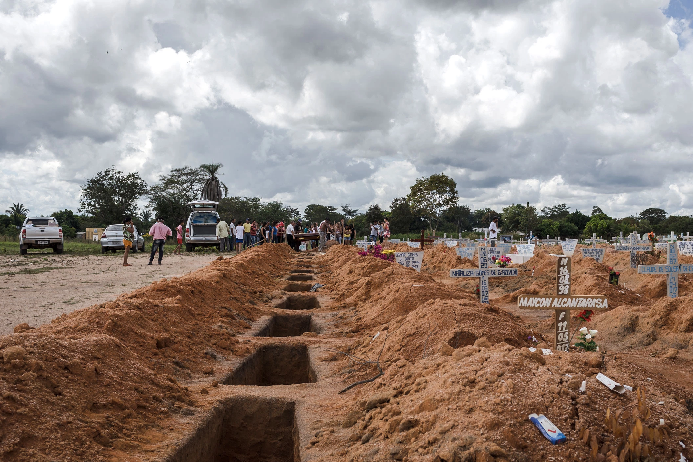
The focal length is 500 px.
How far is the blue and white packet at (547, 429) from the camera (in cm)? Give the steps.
Edge pixels: (532, 413), (561, 442)
True size ≈ 23.7 cm
Size in the image = √((561 − 532)² + (442 − 413)²) = 41 px
Depth = focal length × true size ÷ size in the image = 500 × 23.7 ÷ 41 = 289.0 cm
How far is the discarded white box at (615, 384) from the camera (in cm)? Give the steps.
Edge pixels: (596, 375), (630, 391)
True size ≈ 25.0 cm
Size in the image = √((630 − 596)² + (391 − 375)²) = 38 px
Depth = focal length × true size ÷ size in the image = 500 × 25.0 ÷ 38 = 328.9 cm
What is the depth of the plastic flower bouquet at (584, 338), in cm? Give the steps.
Edge pixels: (586, 327), (586, 350)
True size ≈ 24.0 cm
Size in the image = 350 − 327 = 23 px
Depth = focal length × true size ÷ size in the image = 500 × 24.0 ÷ 23 = 521.7 cm
